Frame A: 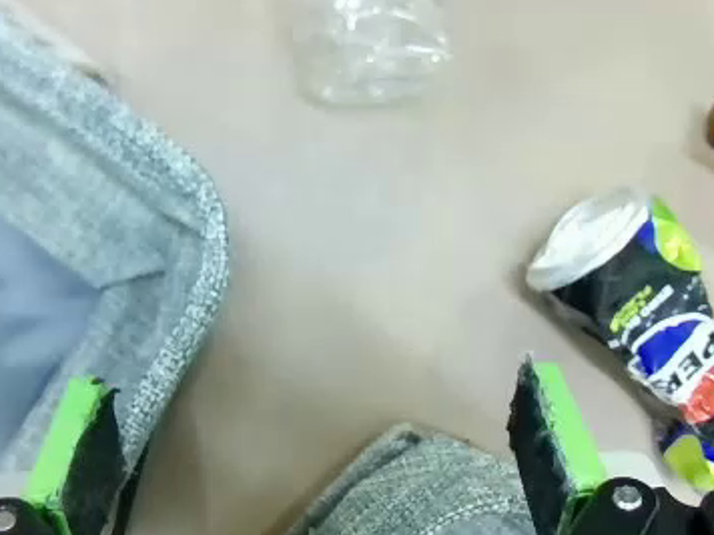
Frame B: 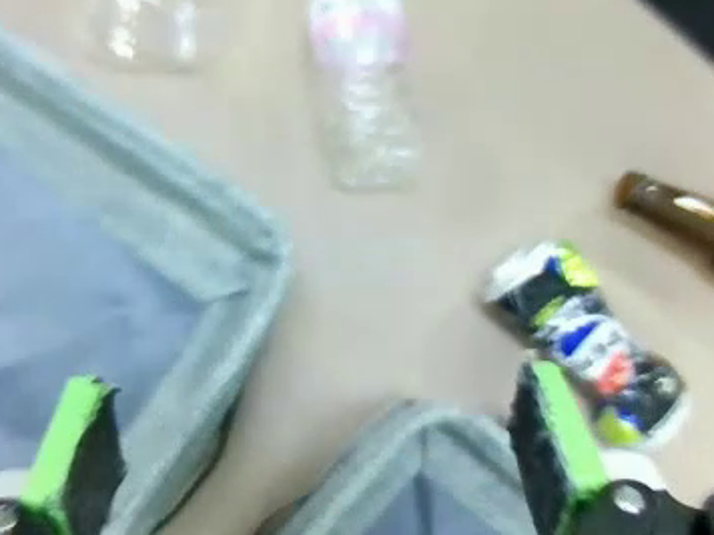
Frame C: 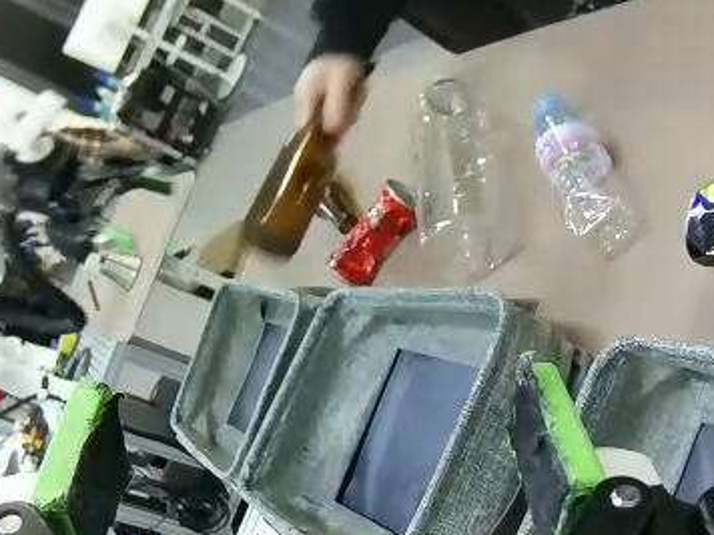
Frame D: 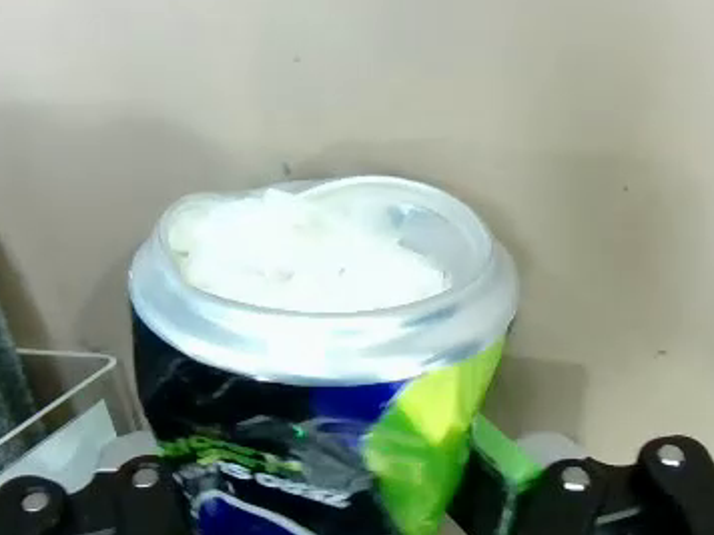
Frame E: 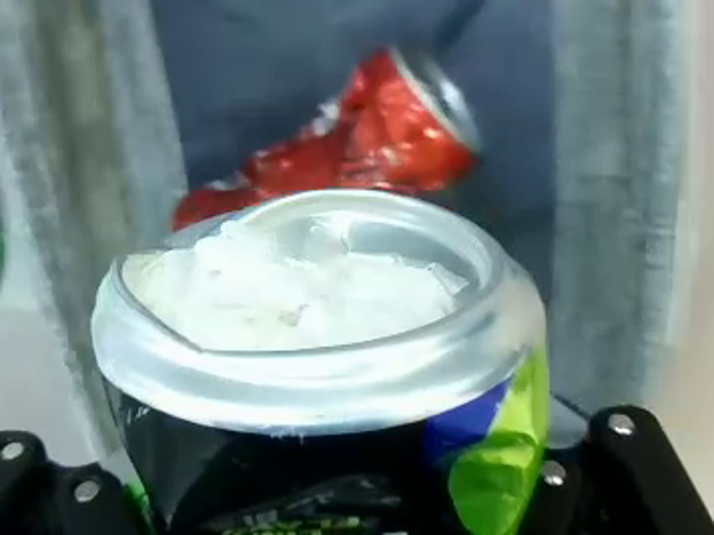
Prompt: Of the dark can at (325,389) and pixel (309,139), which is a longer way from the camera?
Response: pixel (309,139)

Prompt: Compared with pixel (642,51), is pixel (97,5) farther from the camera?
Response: yep

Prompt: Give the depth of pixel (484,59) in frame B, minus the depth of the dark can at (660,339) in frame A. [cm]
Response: 20.7 centimeters

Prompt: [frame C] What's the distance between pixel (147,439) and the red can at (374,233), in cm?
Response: 199.1 centimeters

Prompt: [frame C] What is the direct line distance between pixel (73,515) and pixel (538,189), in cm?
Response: 58.7 centimeters

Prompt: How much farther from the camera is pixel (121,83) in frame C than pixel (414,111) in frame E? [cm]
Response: 434.2 centimeters

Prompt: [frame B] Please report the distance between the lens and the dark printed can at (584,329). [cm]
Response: 38.5 centimeters

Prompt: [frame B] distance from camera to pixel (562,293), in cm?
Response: 38.2 centimeters

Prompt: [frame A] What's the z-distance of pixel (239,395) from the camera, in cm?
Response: 26.0 centimeters

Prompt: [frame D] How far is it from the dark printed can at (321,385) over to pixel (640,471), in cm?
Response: 5.9 centimeters

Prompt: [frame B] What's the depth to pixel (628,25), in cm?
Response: 48.6 centimeters

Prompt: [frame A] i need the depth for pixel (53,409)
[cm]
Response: 23.9 centimeters

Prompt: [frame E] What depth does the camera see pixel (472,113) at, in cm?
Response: 27.9 centimeters

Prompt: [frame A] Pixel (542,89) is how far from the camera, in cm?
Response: 29.3 centimeters

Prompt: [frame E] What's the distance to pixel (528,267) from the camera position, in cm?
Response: 30.3 centimeters

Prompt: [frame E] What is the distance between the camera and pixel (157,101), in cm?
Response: 30.1 centimeters

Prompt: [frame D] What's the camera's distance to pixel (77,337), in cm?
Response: 16.3 centimeters

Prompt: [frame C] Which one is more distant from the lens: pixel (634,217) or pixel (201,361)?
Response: pixel (201,361)

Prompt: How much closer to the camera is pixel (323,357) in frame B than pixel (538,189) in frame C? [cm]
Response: 24.2 centimeters

